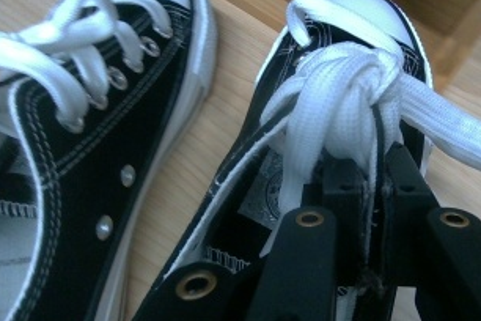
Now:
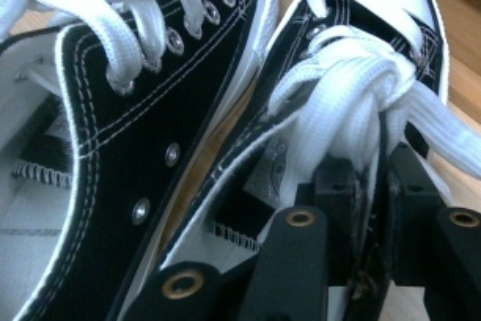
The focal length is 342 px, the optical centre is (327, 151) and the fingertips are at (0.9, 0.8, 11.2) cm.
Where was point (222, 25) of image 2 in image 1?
[162, 56]
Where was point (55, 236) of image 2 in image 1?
[29, 260]
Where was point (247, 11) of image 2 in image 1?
[185, 40]
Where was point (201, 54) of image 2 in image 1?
[144, 85]
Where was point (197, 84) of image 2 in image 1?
[143, 111]
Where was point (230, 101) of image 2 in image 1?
[179, 121]
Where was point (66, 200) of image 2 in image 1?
[34, 226]
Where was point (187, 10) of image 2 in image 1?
[126, 48]
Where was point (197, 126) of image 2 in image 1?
[148, 148]
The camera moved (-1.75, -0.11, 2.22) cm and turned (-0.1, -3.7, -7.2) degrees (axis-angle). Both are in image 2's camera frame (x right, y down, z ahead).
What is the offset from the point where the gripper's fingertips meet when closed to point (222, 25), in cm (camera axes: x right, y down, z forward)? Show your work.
In image 1: (162, 56)
Lens distortion: small
Corrected for the turn = (162, 56) rotated by (0.1, 3.7, 7.2) degrees = (201, 40)
Parallax in x = 201 - 222 = -21 px
Pixels from centre = 201 - 327 = -126 px
Depth = (focal length * move right - pixels from centre * move ahead) / parallax = (342 * (-1.75) - (-126) * 2.22) / (-21) = (-598.5 - (-279.72)) / (-21) = -318.78 / (-21) = 15.2 cm
Right of the camera = (x - centre x) * depth / focal length = (222 - 327) * 15.2 / 342 = -4.7 cm
Down from the camera = (y - centre y) * depth / focal length = (25 - 151) * 15.2 / 342 = -5.6 cm
Offset = (right, down, depth) - fingertips = (-4.7, -5.6, 15.2) - (0.9, 0.8, 11.2) = (-5.6, -6.4, 4.0) cm
Between the fingers? no
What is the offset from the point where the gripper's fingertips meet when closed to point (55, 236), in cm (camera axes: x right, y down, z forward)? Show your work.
In image 1: (29, 260)
Lens distortion: small, but the parallax is too slight for a reliable depth
Depth ~ 12.7 cm
Right of the camera = (x - centre x) * depth / focal length = (55 - 327) * 12.7 / 342 = -10.1 cm
Down from the camera = (y - centre y) * depth / focal length = (236 - 151) * 12.7 / 342 = 3.2 cm
Offset = (right, down, depth) - fingertips = (-10.1, 3.2, 12.7) - (0.9, 0.8, 11.2) = (-11.0, 2.4, 1.5) cm
Between the fingers? no
